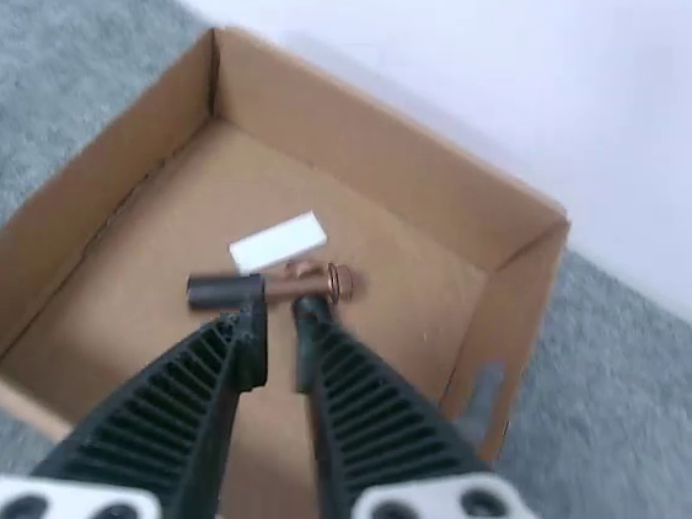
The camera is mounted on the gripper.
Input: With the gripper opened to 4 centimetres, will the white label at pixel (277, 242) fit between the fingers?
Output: yes
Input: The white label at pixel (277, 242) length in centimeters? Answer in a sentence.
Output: It's about 5.1 centimetres long.
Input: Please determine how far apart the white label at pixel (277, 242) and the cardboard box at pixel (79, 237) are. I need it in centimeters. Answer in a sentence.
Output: It comes to 9.4 centimetres.
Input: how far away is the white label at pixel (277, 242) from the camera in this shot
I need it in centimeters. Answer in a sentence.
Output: It's roughly 28.5 centimetres from the lens.
